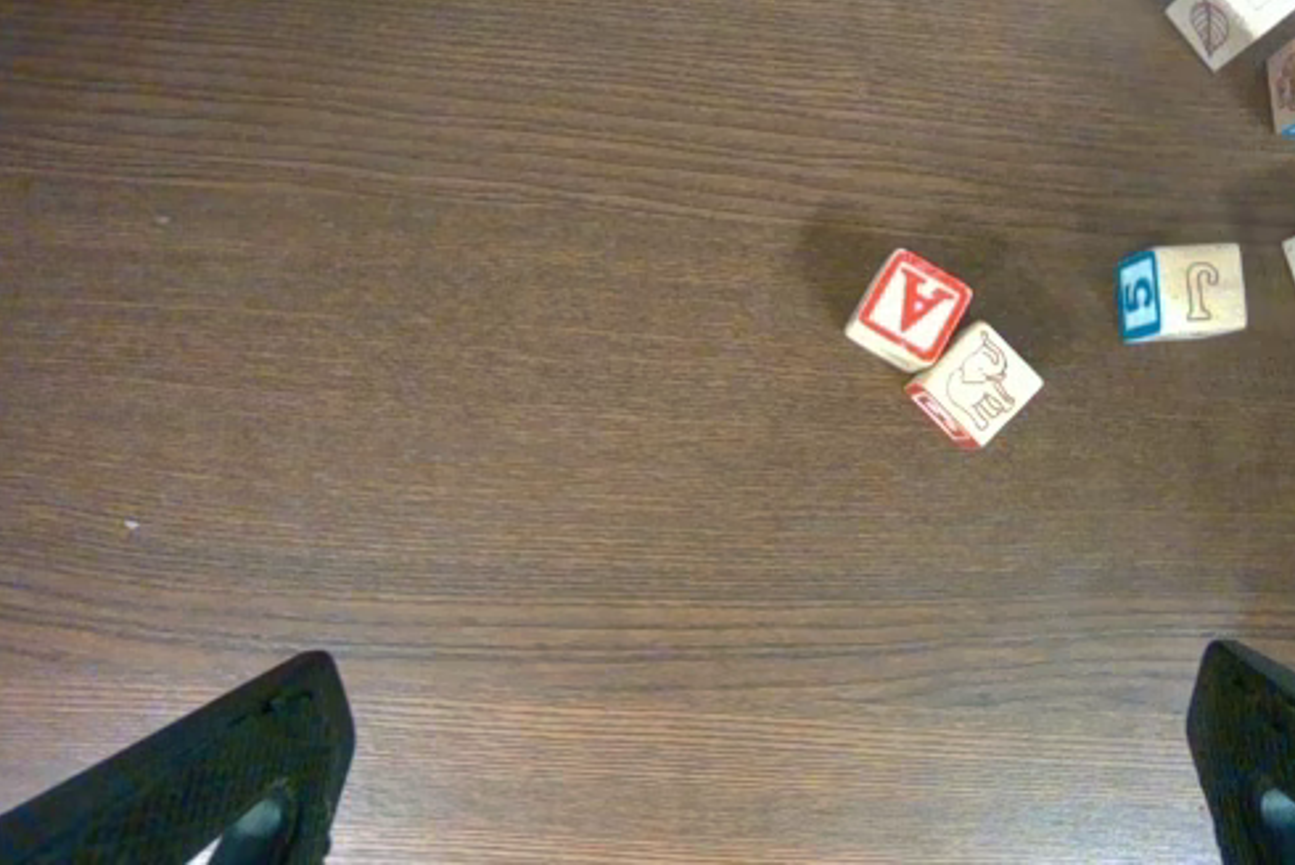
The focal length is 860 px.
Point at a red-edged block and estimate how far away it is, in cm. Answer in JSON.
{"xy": [907, 318], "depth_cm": 28.6}
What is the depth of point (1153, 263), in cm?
29.5
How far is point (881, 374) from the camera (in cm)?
31.5
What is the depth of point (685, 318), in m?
0.313
